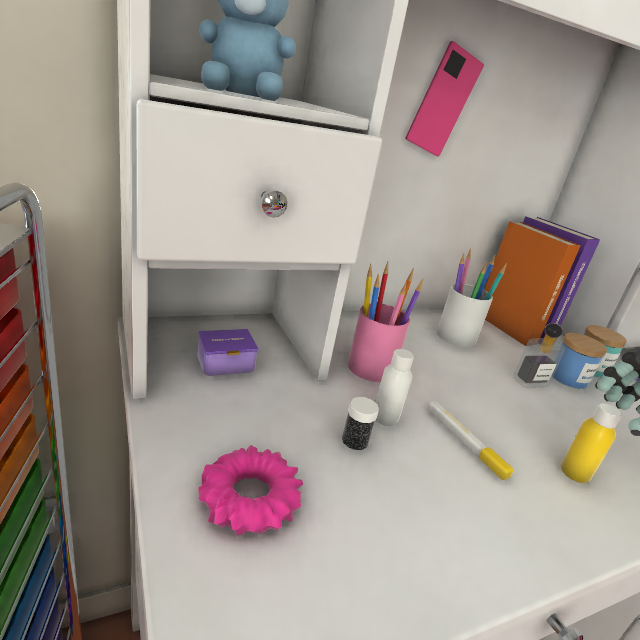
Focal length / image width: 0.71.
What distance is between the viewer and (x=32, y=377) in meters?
0.709

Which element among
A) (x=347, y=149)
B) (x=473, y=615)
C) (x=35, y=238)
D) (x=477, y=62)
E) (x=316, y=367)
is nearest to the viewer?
(x=473, y=615)

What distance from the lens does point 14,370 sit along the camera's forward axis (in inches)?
21.48

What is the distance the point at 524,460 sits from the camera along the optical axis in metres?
0.559

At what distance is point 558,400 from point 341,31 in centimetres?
59.2

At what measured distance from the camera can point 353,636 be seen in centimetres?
34.2

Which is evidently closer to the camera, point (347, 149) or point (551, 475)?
point (347, 149)

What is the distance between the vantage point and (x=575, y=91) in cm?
82.5

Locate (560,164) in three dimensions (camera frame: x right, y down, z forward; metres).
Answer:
(0.466, -0.301, 0.894)

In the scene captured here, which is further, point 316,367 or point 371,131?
point 316,367

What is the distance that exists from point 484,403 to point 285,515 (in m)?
0.366

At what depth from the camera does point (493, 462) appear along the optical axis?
52.6cm

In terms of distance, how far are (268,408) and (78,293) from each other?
1.135 ft

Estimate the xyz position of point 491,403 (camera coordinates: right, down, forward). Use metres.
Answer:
(0.246, 0.120, 0.660)

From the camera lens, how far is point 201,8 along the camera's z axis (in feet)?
1.808

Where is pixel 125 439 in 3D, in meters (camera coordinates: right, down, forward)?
(-0.350, 0.215, 0.830)

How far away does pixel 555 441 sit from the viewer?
0.605 m

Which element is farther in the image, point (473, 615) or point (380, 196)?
point (380, 196)

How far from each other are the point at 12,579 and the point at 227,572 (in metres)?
0.416

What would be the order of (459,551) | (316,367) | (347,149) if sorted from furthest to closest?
(316,367) > (347,149) > (459,551)

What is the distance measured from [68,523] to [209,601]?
506mm

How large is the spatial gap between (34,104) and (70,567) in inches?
27.96

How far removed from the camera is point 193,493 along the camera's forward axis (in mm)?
431
